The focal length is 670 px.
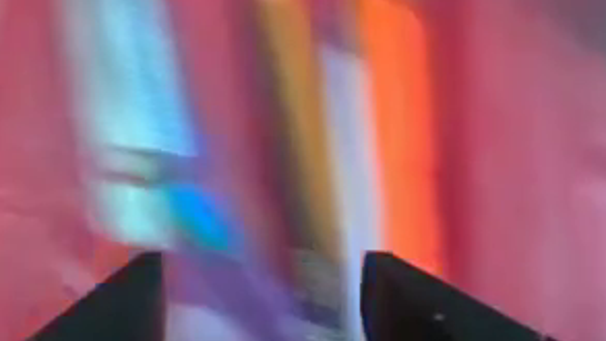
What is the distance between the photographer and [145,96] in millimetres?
189

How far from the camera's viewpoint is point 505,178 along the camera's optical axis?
20.3 cm

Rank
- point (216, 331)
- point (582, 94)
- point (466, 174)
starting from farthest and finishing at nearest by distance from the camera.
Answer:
point (582, 94) → point (466, 174) → point (216, 331)

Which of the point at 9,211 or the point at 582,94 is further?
the point at 582,94

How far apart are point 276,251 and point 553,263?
90 millimetres

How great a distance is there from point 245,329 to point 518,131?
10.1cm

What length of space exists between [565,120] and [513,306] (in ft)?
0.22

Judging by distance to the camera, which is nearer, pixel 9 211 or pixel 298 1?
pixel 9 211

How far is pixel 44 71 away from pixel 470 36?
0.412 ft

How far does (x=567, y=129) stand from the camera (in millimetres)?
234

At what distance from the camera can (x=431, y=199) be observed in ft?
0.67

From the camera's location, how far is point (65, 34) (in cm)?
19.5

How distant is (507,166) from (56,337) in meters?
0.16

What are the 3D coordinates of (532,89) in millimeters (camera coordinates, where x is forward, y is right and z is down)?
(217, 69, -25)

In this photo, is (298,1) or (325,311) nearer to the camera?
(325,311)

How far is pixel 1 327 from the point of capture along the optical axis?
17.2 centimetres

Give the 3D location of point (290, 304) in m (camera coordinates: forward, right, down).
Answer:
(0.185, -0.004, 0.037)

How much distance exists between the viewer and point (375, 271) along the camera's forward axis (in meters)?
0.10

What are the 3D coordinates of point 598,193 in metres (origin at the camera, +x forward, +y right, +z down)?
(0.240, 0.096, 0.008)

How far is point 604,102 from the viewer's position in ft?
0.82

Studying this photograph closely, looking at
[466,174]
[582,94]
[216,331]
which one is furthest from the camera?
[582,94]

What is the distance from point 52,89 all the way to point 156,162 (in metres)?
0.04

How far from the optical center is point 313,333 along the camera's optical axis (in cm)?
18.4
